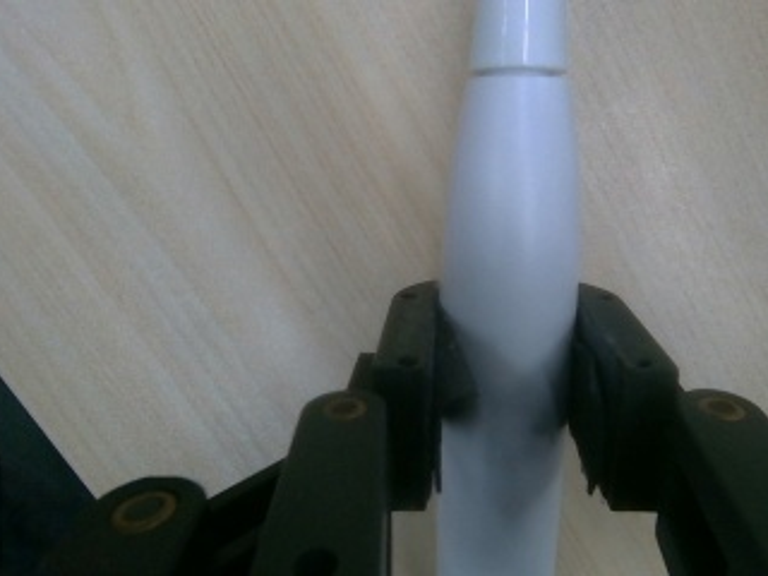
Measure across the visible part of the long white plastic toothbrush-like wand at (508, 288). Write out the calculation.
Actual size ~ 2.3 cm
Edge pixels: (440, 288), (577, 288)
Apparent size = 577 - 440 = 137 px
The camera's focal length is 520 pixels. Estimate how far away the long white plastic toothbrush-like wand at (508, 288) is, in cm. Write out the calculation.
Distance = focal length * actual size / apparent size = 520 * 2.3 / 137 = 8.7 cm
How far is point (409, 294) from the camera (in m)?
0.113
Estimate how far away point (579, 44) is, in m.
0.111
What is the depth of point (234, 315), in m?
0.124
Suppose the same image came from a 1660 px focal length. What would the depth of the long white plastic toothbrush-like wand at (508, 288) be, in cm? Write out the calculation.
Distance = focal length * actual size / apparent size = 1660 * 2.3 / 137 = 27.9 cm
